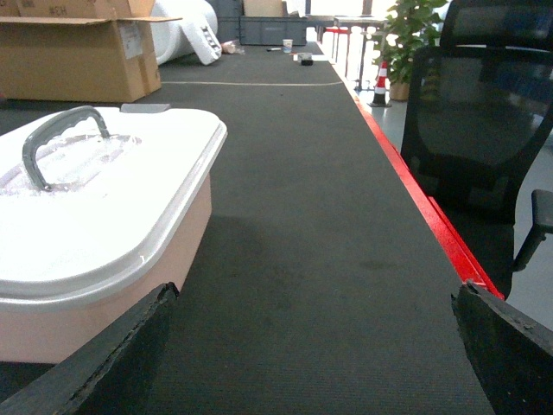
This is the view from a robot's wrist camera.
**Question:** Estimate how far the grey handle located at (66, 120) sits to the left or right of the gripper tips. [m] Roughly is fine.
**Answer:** 0.22 metres left

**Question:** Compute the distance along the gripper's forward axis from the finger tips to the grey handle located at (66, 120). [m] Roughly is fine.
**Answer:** 0.25 metres

